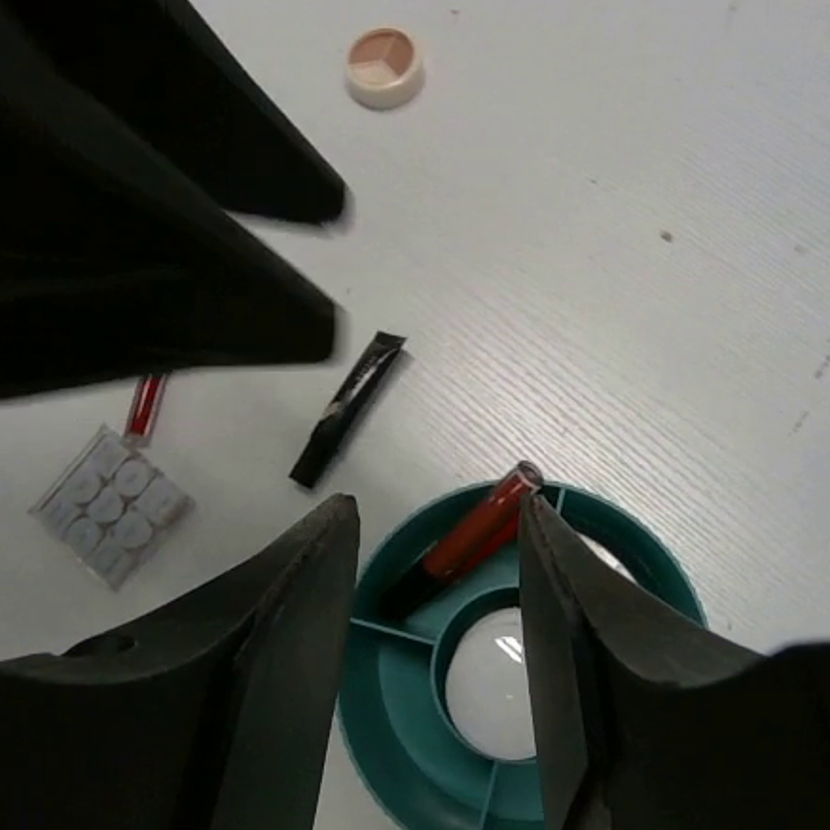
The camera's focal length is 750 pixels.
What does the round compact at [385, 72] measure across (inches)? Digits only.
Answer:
1.9
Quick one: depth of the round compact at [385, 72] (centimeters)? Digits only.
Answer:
45.7
